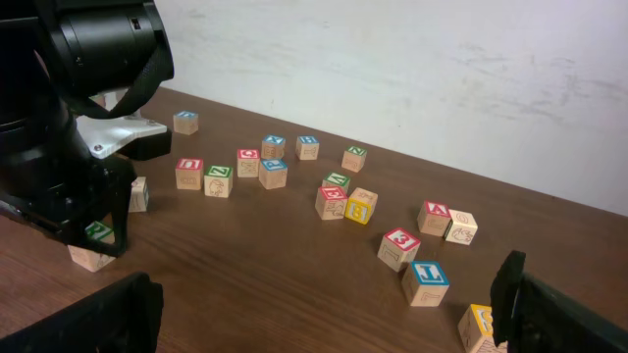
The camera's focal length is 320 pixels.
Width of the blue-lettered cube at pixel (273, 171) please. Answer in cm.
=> 3.8 cm
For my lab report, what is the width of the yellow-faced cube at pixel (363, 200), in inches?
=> 1.3 in
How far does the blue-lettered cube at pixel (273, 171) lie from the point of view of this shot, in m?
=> 0.434 m
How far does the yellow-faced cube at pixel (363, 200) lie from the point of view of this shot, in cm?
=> 40.0 cm
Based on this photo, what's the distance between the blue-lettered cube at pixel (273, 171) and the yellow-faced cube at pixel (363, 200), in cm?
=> 12.8 cm
